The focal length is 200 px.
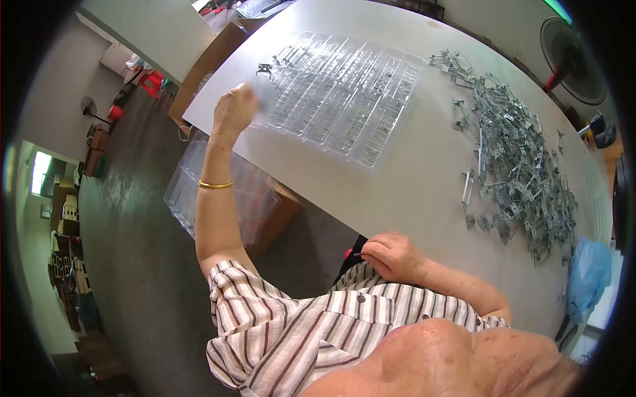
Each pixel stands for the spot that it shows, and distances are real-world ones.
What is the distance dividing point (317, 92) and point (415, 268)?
1.419 feet

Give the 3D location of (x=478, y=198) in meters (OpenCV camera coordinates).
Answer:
(0.376, -0.013, 0.371)

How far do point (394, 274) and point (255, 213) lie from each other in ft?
1.54

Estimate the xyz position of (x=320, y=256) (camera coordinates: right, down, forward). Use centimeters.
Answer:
(0.8, 31.3, 117.0)

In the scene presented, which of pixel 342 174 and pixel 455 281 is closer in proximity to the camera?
pixel 455 281

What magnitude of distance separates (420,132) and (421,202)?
0.17 metres

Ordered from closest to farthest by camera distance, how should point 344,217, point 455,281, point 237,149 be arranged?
point 455,281, point 344,217, point 237,149

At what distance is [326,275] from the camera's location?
1.15m

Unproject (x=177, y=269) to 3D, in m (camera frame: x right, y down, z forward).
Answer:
(-1.204, 0.559, 1.350)

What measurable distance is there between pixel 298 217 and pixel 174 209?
0.72 metres

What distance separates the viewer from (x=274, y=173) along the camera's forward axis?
0.49 meters

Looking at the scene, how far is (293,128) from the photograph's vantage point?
426 millimetres

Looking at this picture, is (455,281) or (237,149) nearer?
(455,281)

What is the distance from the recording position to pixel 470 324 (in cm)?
20.2

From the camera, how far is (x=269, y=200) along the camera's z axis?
2.380 feet

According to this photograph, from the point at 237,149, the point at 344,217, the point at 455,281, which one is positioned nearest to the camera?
the point at 455,281

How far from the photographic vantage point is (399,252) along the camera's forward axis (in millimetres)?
334

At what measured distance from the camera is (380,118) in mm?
387

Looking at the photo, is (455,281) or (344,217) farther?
(344,217)

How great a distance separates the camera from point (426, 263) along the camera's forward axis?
1.121 ft

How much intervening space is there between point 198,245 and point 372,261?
0.32 meters

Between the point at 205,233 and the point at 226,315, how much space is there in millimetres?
151

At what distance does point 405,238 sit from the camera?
1.186ft
